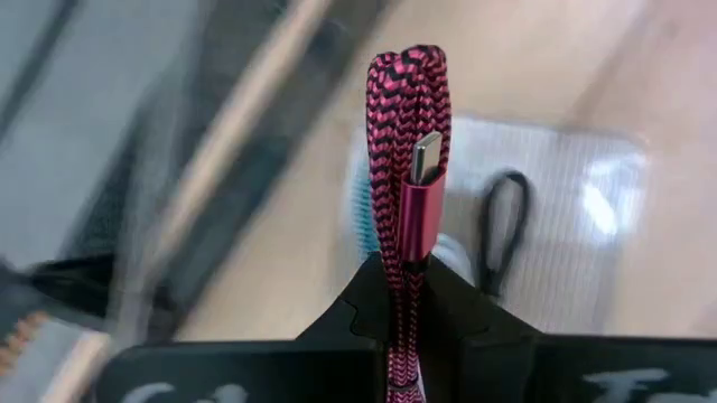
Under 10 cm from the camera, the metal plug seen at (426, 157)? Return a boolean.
true

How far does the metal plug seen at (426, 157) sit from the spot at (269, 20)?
15.6 cm

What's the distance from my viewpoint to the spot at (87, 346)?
18.5 cm

